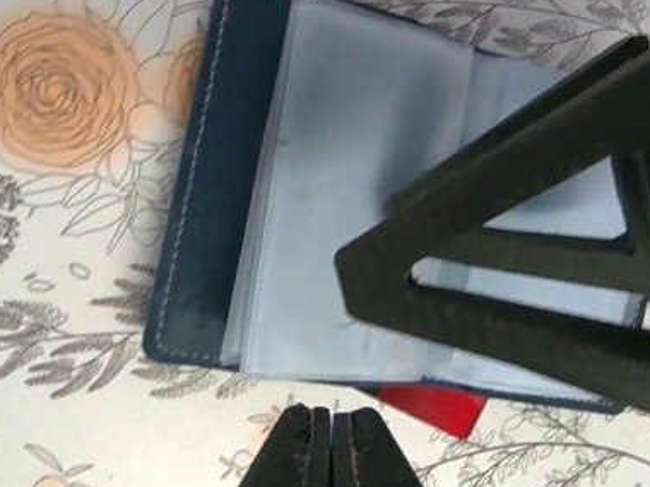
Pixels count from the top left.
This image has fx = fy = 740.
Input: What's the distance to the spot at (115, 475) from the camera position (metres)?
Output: 0.205 m
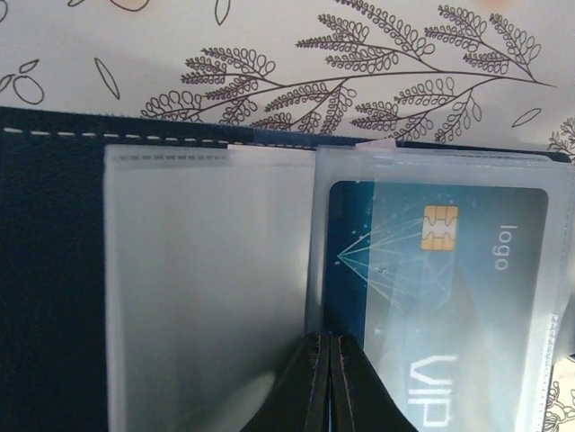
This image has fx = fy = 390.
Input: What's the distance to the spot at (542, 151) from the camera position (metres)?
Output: 0.109 m
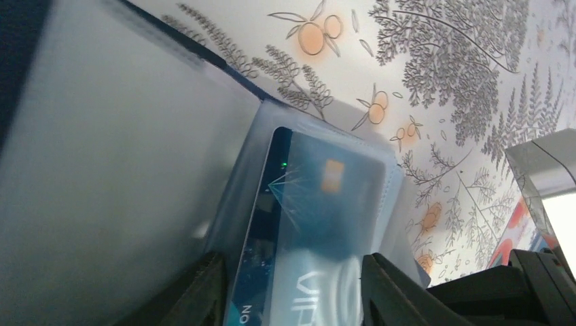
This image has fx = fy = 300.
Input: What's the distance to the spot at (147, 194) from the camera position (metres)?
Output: 0.085 m
